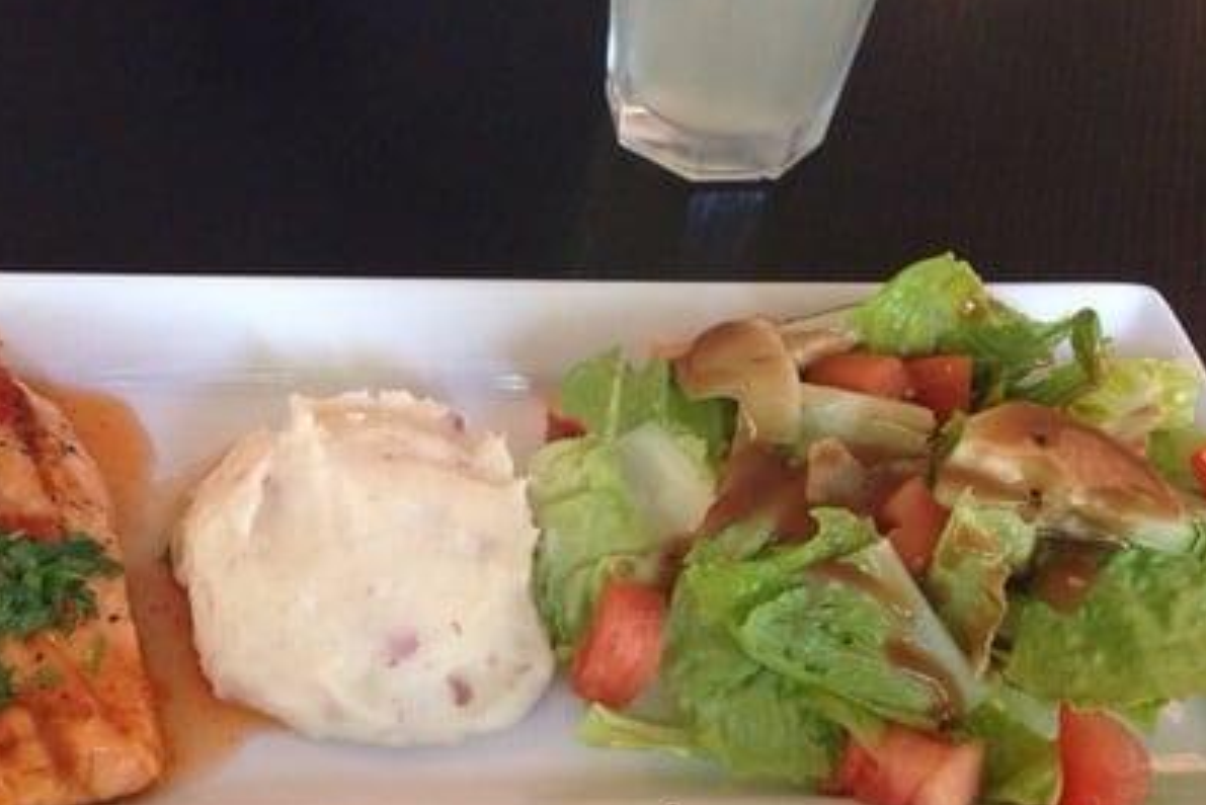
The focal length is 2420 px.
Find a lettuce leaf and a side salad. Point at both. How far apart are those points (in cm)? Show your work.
Lettuce leaf: pixel (788, 654), depth ≈ 50.4 cm
Side salad: pixel (900, 554), depth ≈ 51.7 cm
Offset in the image plane ≈ 3.3 cm
Depth offset = 51.7 - 50.4 = 1.3 cm
Distance = sqrt(offset in the image plane^2 + depth offset^2) = sqrt(3.3^2 + 1.3^2) = 3.5 cm
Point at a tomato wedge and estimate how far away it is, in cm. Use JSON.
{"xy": [912, 776], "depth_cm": 49.1}
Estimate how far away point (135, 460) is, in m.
0.577
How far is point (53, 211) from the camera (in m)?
0.637
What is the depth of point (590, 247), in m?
0.642
